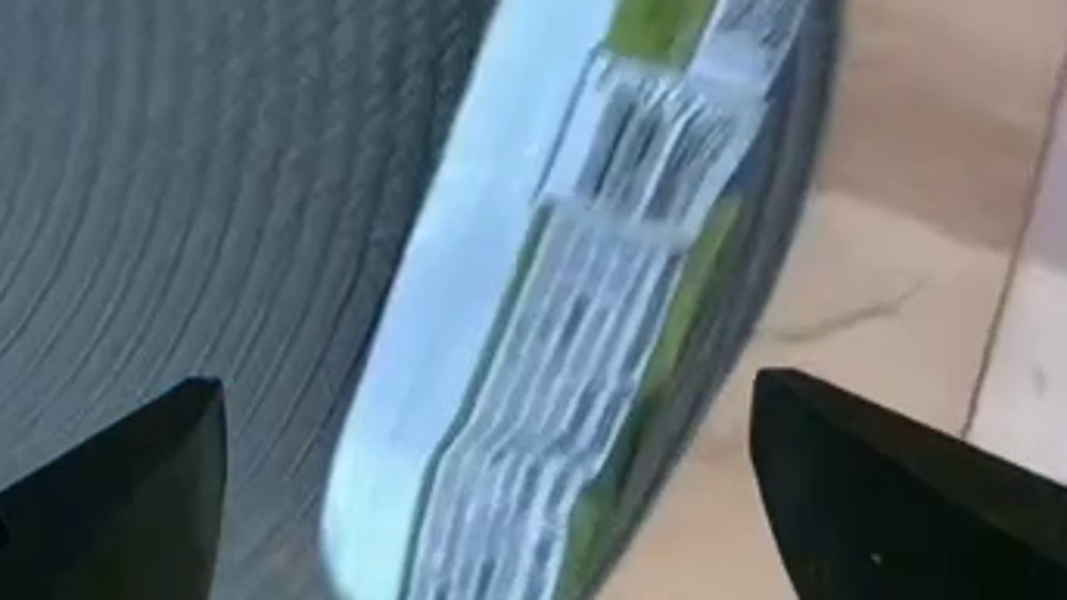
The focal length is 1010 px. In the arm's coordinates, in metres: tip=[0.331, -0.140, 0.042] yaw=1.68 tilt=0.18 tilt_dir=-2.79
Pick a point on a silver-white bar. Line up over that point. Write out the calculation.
Silver-white bar: pixel (586, 219)
Where the gripper would land: (477, 345)
Offset right in the picture: about 0.013 m
Offset up in the picture: about 0.018 m
Picture right, in the arm's axes = (cos(yaw), sin(yaw)) = (cos(1.68), sin(1.68)) = (-0.109, 0.994)
Picture up, in the arm's axes = (-sin(yaw), cos(yaw)) = (-0.994, -0.109)
Move = offset right * picture right + offset up * picture up = 0.013 * (-0.109, 0.994) + 0.018 * (-0.994, -0.109) = (-0.019, 0.011) m
Target = tip + move = (0.331, -0.140) + (-0.019, 0.011) = (0.312, -0.129) m
Distance to move = sqrt((-0.019)^2 + 0.011^2) = 0.022 m
Lined up to begin with (within 0.02 m)? 0.022 >= 0.02, so no
